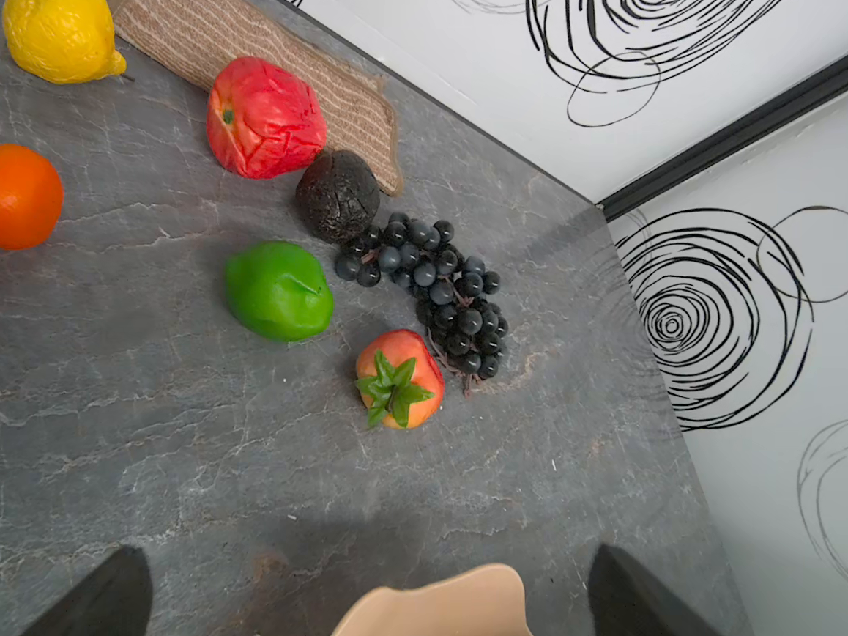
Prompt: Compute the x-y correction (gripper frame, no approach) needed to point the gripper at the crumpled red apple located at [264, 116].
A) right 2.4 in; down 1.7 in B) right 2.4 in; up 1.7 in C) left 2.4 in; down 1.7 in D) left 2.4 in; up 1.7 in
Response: D

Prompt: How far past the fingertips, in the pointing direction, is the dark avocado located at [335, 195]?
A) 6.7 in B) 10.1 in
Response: B

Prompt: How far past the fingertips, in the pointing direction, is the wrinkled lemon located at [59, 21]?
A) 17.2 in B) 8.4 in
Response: B

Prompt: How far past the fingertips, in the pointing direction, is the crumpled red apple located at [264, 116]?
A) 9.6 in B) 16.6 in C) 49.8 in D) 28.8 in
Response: A

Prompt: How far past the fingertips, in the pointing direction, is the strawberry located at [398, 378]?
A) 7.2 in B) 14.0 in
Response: A

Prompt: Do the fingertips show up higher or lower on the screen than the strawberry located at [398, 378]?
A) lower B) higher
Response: A

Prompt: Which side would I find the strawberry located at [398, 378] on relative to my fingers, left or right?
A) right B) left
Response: A

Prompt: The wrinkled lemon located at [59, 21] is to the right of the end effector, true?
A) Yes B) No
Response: B

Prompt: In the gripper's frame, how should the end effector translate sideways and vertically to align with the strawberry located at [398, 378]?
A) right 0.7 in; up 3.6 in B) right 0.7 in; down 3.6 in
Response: B

